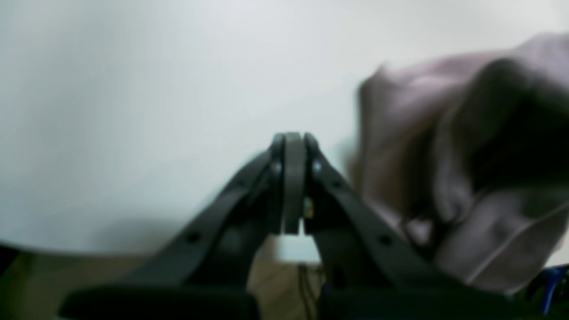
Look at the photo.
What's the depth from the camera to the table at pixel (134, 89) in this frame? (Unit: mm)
107 mm
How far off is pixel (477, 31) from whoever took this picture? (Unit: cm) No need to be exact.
15 cm
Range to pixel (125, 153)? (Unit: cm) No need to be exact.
11 cm
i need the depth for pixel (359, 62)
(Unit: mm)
134 mm
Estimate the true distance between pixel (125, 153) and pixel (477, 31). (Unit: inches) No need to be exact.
8 in
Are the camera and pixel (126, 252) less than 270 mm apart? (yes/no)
yes
